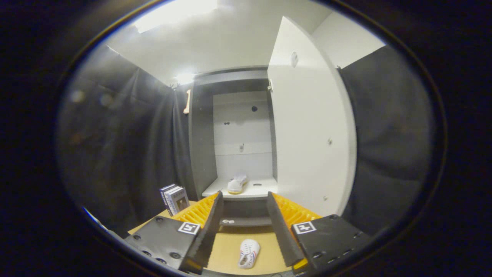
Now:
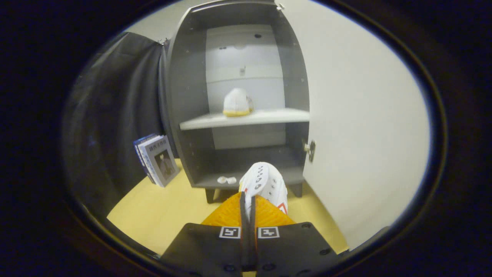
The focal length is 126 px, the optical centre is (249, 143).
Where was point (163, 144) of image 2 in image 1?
[182, 193]
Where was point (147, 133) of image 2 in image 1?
[166, 181]
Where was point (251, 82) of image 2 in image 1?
[248, 156]
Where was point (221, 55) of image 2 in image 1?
[226, 131]
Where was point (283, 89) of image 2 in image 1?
[271, 161]
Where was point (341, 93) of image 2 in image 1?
[287, 191]
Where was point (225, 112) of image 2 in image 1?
[227, 190]
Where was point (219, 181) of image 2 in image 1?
[223, 221]
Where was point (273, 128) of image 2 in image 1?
hidden
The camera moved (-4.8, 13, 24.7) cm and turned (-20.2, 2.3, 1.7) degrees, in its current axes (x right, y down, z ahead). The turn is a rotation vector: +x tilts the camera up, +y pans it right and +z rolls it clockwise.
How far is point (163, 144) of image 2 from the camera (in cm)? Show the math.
Same point in image 1: (182, 193)
Lens distortion: too large to triangulate
Depth ~ 49.1 cm
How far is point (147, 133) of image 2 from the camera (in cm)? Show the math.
Same point in image 1: (166, 181)
Lens distortion: too large to triangulate
Depth ~ 64.0 cm
